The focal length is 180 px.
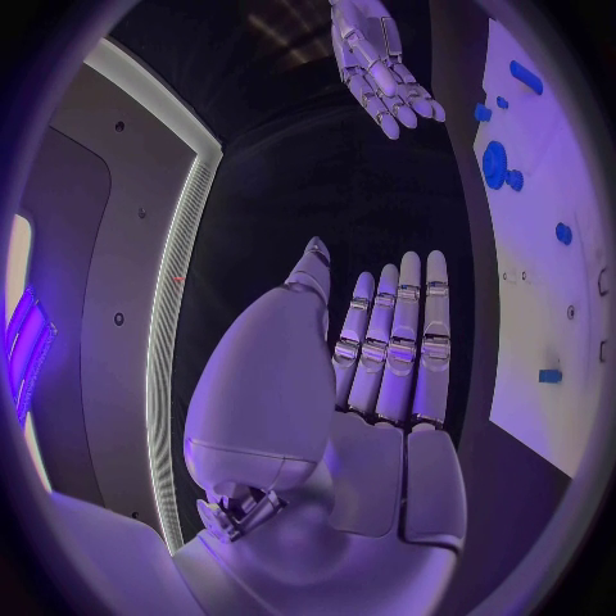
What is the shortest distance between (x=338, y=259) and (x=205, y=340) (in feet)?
2.67

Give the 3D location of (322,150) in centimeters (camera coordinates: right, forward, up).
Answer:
(5.6, 71.7, 61.7)

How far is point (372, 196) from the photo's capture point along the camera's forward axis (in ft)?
1.91

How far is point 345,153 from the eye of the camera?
658mm

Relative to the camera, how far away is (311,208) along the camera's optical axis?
0.70 m

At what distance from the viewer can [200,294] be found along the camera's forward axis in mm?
988

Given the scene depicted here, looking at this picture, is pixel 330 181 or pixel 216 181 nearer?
pixel 330 181

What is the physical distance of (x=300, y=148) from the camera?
0.79m

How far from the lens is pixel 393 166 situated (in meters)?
0.56

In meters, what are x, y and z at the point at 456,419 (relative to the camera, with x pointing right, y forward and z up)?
(0.420, 0.360, -0.256)

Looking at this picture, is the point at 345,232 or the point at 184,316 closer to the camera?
the point at 345,232

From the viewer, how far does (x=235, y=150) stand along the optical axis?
112.9cm

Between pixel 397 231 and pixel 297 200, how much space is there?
45.2 centimetres

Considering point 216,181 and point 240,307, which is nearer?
point 240,307

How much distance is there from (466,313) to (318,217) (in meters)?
0.60

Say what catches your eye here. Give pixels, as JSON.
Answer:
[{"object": "gear", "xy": [493, 162]}, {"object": "board", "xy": [539, 295]}]

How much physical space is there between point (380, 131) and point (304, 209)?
1.538 feet

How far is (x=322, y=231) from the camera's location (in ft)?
2.15
